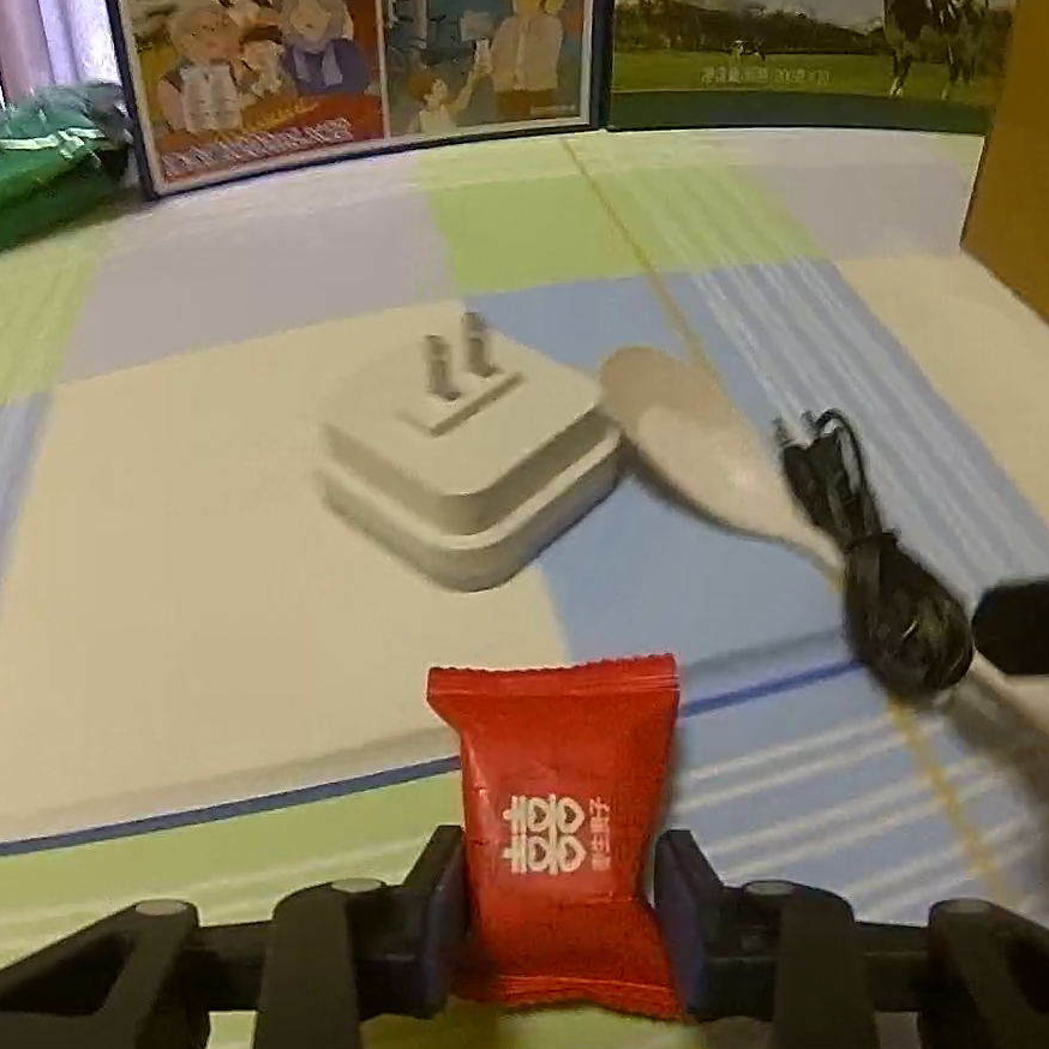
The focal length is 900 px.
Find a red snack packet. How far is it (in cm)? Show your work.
Location: (564, 754)
Endpoints: (553, 669), (554, 1001)
Size in pixels = √((554 - 553)² + (1001 - 669)²) = 332 px
Real size ≈ 5.9 cm
Distance from the camera = focal length · real size / size in pixels = 900 · 5.9 / 332 = 16.0 cm
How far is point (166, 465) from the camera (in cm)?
24.2
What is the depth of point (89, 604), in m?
0.210
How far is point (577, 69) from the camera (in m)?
0.372
